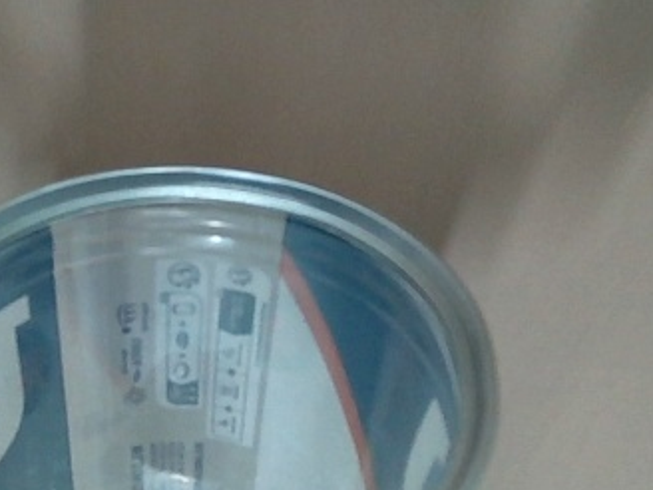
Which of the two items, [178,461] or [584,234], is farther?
[584,234]

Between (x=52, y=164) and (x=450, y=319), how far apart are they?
97mm

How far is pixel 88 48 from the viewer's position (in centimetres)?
15.9

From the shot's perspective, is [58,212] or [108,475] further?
[108,475]

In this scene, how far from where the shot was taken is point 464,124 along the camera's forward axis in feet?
0.569

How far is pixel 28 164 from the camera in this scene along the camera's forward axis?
17.0 centimetres

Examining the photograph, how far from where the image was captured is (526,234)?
188 millimetres

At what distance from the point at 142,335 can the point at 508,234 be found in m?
0.090

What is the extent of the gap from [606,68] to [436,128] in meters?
0.036

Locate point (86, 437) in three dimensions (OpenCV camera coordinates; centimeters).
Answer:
(-5.0, 4.0, 15.3)

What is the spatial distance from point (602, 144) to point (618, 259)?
3.1cm

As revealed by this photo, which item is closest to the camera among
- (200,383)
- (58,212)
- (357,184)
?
(58,212)

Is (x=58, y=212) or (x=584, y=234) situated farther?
(x=584, y=234)

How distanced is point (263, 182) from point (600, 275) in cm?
9.8

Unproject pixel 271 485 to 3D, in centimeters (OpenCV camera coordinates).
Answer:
(-1.2, 5.2, 16.6)

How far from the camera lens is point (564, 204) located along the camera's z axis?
18.5 centimetres

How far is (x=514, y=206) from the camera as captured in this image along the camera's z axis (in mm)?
184

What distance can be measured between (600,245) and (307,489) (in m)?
0.090

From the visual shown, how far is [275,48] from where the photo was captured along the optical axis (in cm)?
16.2

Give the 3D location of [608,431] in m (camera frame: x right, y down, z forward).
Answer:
(0.077, 0.052, 0.221)

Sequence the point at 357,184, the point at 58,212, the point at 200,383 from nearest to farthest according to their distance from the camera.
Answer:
the point at 58,212 → the point at 200,383 → the point at 357,184

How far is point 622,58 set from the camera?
16.9 cm

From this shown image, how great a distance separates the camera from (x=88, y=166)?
0.565 feet
